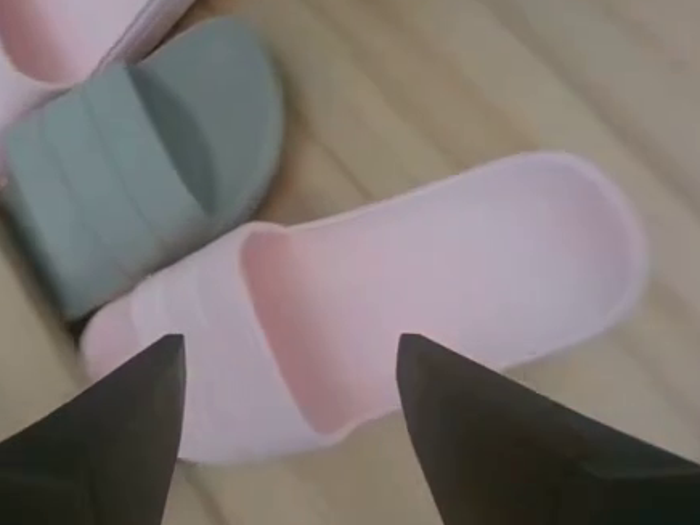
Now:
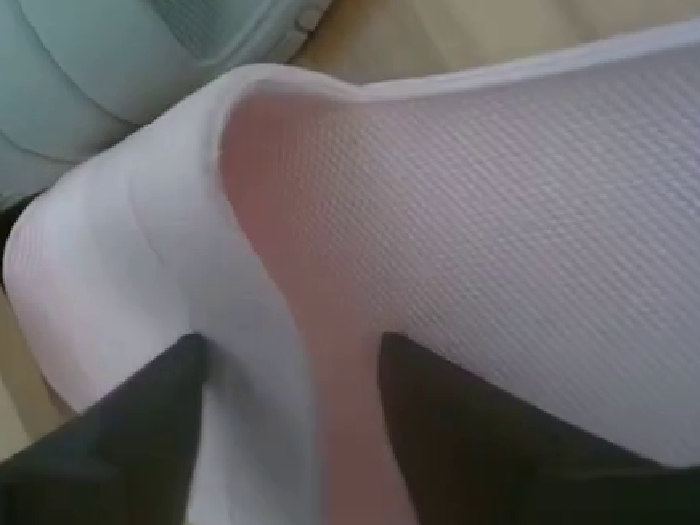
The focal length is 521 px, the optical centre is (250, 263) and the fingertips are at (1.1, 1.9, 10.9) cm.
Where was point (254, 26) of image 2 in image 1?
[237, 201]
